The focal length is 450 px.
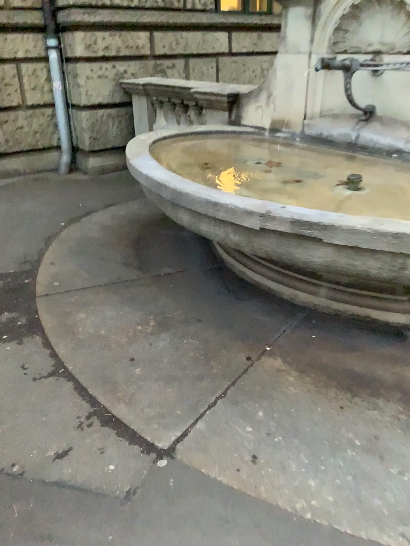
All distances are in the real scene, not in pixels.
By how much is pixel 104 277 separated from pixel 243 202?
4.65 ft

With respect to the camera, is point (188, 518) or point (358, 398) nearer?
point (188, 518)

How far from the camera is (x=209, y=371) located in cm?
220

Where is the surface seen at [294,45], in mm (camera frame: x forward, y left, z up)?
(3234, -647, 1589)

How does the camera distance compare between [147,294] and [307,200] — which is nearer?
[147,294]

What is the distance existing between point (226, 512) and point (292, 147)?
265cm

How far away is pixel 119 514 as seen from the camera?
1536 millimetres

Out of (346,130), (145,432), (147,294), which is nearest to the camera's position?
(145,432)

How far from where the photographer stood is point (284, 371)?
2.18 m

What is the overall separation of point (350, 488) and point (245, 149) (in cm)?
296

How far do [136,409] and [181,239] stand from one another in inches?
74.2

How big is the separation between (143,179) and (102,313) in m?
0.82

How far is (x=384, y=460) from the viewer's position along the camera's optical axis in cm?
172

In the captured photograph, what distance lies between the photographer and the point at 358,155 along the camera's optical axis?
119 inches

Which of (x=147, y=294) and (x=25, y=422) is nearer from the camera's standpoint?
(x=25, y=422)

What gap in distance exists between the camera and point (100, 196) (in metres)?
4.76

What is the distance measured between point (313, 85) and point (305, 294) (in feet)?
5.11

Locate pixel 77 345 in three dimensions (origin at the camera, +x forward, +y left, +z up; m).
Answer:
(2.40, 0.67, -0.42)

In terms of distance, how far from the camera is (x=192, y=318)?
8.61ft

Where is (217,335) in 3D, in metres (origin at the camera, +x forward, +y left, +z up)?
(2.47, -0.07, -0.37)

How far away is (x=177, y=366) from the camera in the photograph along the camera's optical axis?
2.24 metres

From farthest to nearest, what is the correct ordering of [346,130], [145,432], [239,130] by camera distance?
[239,130] > [346,130] > [145,432]

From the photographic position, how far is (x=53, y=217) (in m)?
4.17
